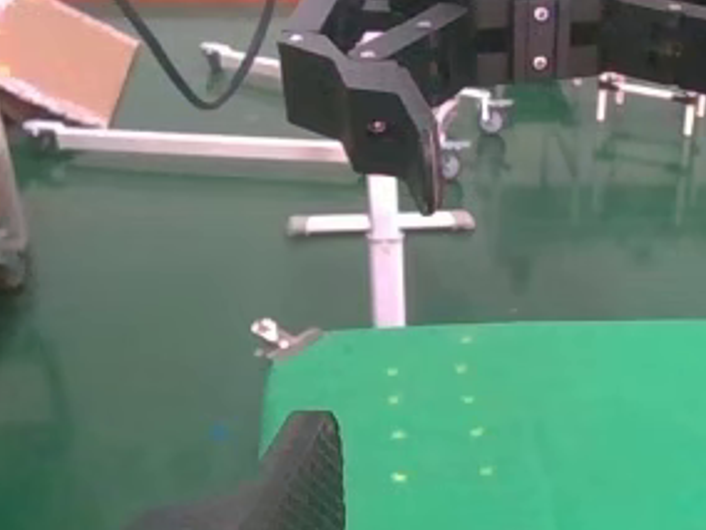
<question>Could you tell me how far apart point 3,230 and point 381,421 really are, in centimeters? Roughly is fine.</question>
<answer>228 centimeters</answer>
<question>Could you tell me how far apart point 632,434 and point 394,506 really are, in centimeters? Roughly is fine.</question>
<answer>26 centimeters</answer>
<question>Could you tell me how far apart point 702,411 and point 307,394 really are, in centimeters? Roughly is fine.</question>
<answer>44 centimeters</answer>
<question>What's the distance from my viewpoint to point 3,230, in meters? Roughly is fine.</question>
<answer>3.25 meters</answer>
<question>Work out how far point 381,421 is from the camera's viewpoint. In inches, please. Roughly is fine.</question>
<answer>46 inches</answer>
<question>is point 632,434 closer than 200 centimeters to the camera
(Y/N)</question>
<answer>Y</answer>
